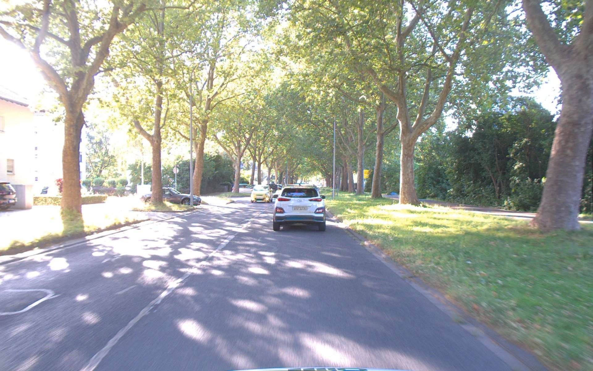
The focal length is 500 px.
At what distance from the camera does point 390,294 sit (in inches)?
279

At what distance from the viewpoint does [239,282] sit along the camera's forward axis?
310 inches

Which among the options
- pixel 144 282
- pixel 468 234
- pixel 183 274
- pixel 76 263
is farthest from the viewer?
pixel 468 234

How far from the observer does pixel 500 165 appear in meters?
31.3

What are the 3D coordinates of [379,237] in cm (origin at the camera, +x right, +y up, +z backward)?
(211, -141, -1347)

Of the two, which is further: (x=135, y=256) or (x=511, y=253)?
(x=135, y=256)

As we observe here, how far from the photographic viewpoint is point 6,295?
683cm

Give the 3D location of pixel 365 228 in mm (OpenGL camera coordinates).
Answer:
(2071, -1403, -15999)

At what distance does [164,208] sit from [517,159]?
19.7 metres

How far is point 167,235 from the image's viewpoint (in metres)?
15.2

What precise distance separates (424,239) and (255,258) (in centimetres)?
416

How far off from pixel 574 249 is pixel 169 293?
283 inches

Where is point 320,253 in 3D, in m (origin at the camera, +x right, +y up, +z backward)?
(0.43, -1.53, -11.26)

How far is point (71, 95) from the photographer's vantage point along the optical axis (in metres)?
18.2

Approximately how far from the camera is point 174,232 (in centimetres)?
1603

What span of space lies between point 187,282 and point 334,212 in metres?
18.2

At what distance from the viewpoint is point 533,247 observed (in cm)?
996

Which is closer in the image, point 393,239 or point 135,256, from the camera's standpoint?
point 135,256

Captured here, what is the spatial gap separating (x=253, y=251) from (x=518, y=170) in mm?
20459

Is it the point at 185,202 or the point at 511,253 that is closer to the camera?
the point at 511,253

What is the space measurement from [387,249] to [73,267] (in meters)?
6.54

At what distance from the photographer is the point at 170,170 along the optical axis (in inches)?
2486

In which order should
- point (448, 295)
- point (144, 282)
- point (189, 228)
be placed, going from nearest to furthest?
point (448, 295) < point (144, 282) < point (189, 228)
